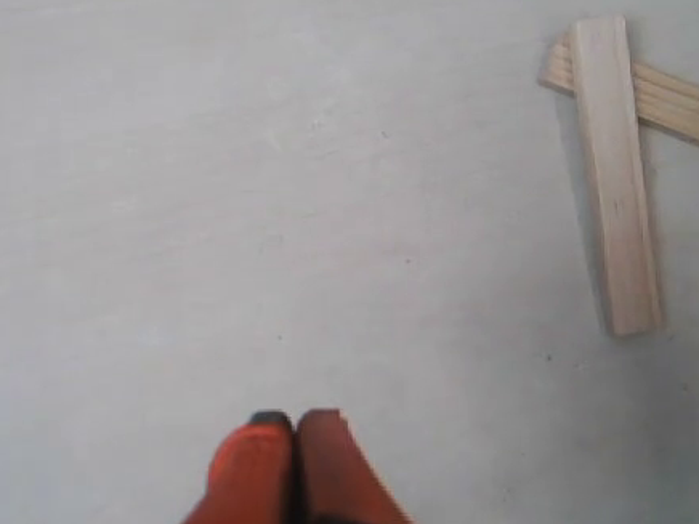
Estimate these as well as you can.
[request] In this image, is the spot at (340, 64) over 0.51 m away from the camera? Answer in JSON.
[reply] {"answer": false}
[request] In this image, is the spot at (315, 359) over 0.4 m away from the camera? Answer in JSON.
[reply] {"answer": false}
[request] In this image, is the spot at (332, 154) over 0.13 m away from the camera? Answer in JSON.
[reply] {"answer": true}
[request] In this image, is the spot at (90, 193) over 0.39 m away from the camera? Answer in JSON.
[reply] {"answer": false}
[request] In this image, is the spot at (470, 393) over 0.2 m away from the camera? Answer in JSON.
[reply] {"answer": true}
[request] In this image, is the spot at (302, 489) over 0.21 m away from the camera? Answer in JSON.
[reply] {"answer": false}
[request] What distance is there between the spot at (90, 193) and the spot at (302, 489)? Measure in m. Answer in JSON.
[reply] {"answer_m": 0.180}
